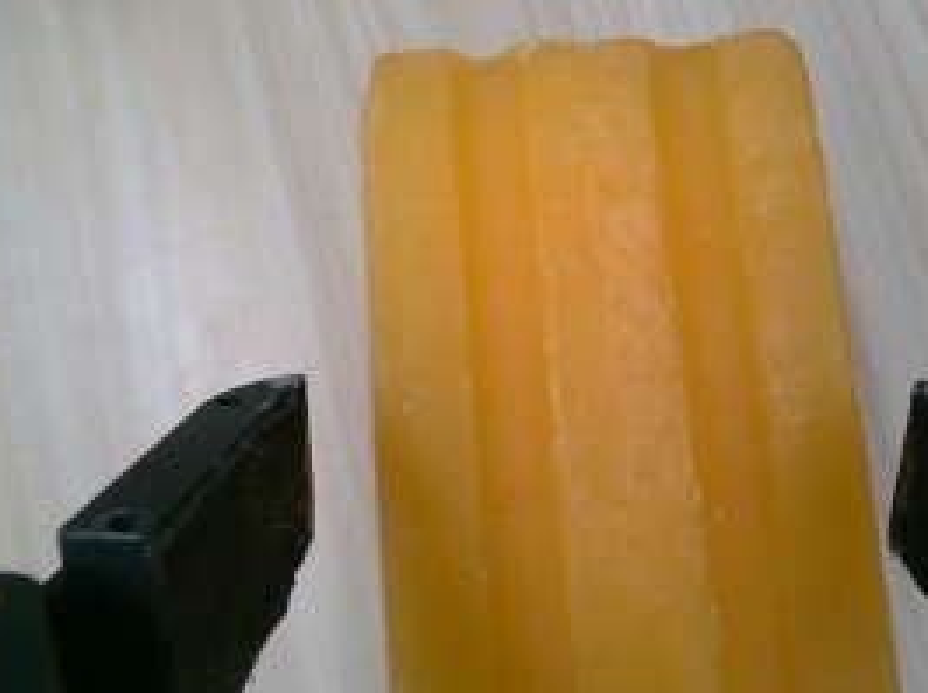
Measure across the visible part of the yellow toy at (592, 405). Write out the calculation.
Actual span ≈ 7.0 cm
Edge pixels: (377, 424), (855, 384)
Span in the image = √((855 − 377)² + (424 − 384)²) = 480 px
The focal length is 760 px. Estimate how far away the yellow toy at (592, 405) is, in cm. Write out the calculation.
Distance from the camera = focal length × actual span ÷ span in the image = 760 × 7.0 ÷ 480 = 11.1 cm
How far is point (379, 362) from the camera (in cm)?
11.2
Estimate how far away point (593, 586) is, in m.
0.107
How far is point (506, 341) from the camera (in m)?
0.112
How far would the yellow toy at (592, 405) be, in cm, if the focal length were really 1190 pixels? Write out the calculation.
Distance from the camera = focal length × actual span ÷ span in the image = 1190 × 7.0 ÷ 480 = 17.4 cm
